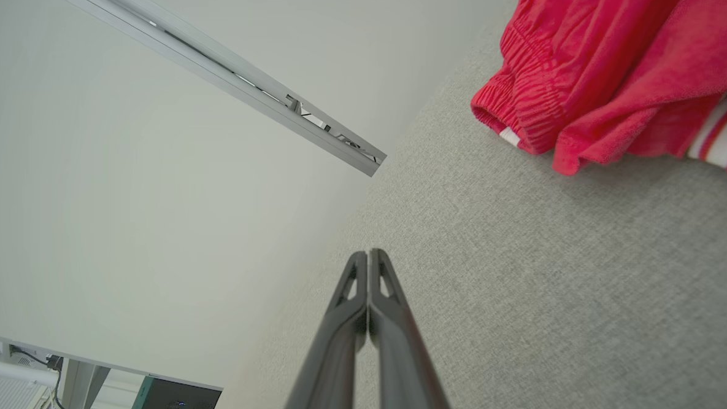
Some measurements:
<question>Could you estimate how far the surface at (484, 7) is from the camera? Answer in a sentence.</question>
<answer>It's about 0.602 m away.</answer>
<question>What depth would a depth sensor at the camera report for the surface at (54, 128)? Tell me briefly.</question>
<answer>Roughly 0.609 m from the viewpoint.</answer>
<question>I want to know how far the surface at (194, 190) is from the camera. Answer in a sentence.</question>
<answer>I'd say 0.707 m.</answer>
<question>I'd like the distance from the camera to the surface at (83, 367). Answer in a sentence.</question>
<answer>It's about 1.048 m away.</answer>
<question>Depth reading at the surface at (365, 197)? Tell me briefly.</question>
<answer>Approximately 0.408 m.</answer>
<question>Which is the more faraway one, the surface at (272, 287) or the surface at (646, 88)? Tell me briefly.</question>
<answer>Farther: the surface at (272, 287)</answer>
<question>Judging from the image, how far is the surface at (646, 88) from the surface at (83, 367)? Answer in a sentence.</question>
<answer>It's about 1.619 m.</answer>
